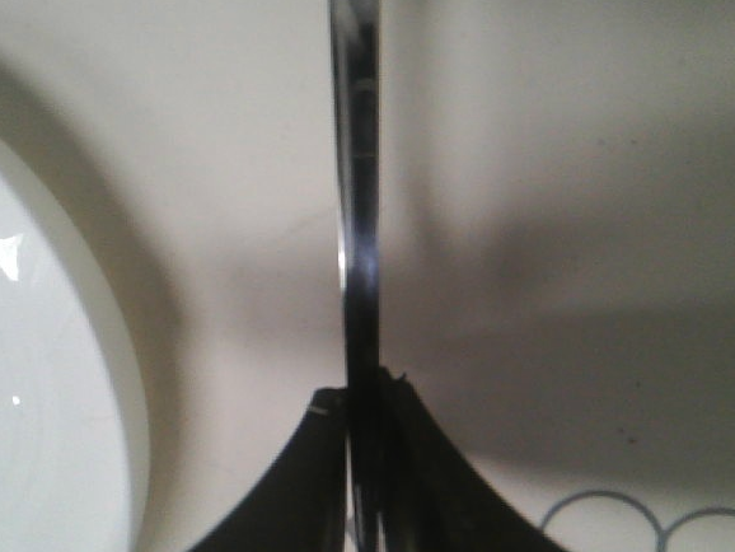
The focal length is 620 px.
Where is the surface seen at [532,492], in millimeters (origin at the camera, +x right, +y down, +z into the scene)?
(35, 47, 137)

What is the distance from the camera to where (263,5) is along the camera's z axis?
127mm

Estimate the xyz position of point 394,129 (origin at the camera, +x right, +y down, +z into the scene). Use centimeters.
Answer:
(0.5, -3.0, 12.6)

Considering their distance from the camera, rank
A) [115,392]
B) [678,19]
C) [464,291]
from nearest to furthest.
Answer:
[678,19], [464,291], [115,392]

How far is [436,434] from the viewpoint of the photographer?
0.307 ft

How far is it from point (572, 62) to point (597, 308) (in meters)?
0.047

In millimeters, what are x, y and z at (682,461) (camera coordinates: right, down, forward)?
(62, 37, 127)

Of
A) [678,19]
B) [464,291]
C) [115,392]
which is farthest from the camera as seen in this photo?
[115,392]

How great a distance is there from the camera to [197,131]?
137 mm

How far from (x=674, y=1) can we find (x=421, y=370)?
0.084 meters

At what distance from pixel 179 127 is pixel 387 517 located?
0.304 ft

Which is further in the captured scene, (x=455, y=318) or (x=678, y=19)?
(x=455, y=318)

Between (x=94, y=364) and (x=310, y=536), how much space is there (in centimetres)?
10.4

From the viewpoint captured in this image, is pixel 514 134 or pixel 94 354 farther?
pixel 94 354

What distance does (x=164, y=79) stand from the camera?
0.446 ft

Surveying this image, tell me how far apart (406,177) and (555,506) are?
0.077 m

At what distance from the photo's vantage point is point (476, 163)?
12.3 cm

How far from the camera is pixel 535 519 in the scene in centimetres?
13.8

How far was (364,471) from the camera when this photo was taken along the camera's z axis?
11.4cm

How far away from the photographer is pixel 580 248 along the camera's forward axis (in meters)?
0.122

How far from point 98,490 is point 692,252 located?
0.501 feet

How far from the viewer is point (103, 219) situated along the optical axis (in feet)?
0.488

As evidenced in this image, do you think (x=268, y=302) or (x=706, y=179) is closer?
(x=706, y=179)
